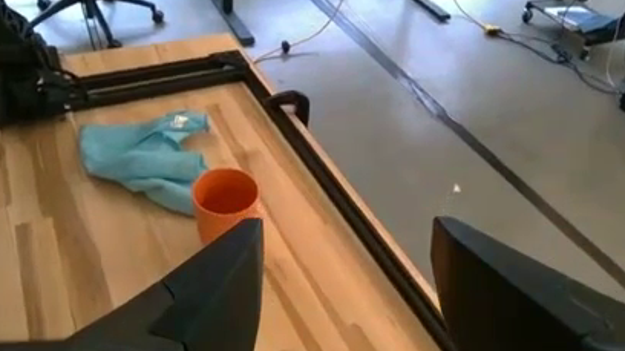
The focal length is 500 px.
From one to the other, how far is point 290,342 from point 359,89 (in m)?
2.216

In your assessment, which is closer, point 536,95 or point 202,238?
point 202,238

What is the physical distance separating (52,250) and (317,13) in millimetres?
2933

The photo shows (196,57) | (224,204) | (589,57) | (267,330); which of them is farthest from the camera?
(589,57)

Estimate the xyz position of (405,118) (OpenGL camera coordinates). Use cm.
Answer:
(46.8, 28.8, -251.0)

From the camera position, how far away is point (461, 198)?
2.128 m

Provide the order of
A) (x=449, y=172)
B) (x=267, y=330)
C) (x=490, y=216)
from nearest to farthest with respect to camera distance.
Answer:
(x=267, y=330) → (x=490, y=216) → (x=449, y=172)

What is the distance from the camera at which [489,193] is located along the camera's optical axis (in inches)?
85.67

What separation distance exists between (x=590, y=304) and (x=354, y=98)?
101.23 inches

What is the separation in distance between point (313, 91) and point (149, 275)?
6.846 feet

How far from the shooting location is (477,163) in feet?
7.611

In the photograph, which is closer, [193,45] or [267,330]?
[267,330]

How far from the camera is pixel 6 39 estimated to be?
68.5 cm

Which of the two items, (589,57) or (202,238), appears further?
(589,57)

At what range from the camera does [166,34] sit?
2.856 m

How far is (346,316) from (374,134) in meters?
1.851

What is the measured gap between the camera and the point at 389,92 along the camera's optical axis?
267.3 cm

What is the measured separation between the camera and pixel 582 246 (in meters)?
2.015

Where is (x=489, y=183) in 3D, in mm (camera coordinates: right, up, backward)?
(789, -33, -2228)

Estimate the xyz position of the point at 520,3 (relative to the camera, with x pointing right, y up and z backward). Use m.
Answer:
(1.608, 1.331, -3.801)

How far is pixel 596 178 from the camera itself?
235.7 centimetres

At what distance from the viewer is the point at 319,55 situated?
287.3 cm

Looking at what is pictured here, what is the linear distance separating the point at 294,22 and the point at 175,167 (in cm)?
264.1
